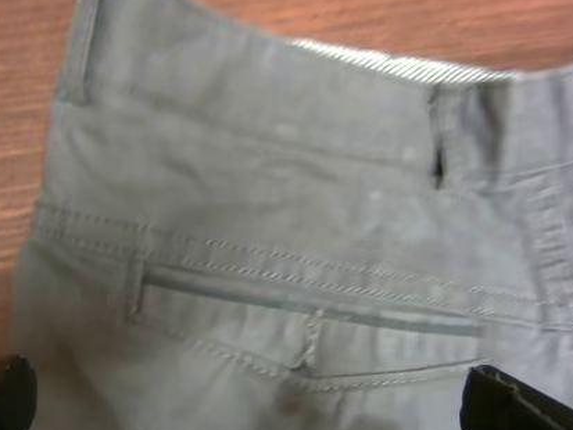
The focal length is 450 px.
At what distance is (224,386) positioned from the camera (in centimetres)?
15.8

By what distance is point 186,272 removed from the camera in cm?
16.4

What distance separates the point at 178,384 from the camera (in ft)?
0.51

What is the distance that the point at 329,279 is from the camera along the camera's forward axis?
6.94 inches

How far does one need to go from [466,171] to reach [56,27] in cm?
18.0

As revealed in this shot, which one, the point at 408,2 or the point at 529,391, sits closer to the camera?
the point at 529,391

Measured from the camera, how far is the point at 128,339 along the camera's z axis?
0.505 feet

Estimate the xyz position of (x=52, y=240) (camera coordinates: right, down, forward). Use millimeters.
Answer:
(-84, 9, 155)

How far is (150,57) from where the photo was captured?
179mm

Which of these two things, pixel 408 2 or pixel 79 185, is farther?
pixel 408 2

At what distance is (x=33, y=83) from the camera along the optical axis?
0.542ft

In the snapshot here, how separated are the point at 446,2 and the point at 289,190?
0.12 meters

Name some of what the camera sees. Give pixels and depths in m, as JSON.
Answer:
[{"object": "slit back pocket", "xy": [307, 305], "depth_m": 0.172}]

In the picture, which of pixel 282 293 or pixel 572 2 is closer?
pixel 282 293

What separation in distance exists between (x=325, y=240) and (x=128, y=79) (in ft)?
0.33

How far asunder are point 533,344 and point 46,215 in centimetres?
19.8

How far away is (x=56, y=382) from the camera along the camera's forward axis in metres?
0.14

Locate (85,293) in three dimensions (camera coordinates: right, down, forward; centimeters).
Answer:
(-7.1, 2.8, 15.4)
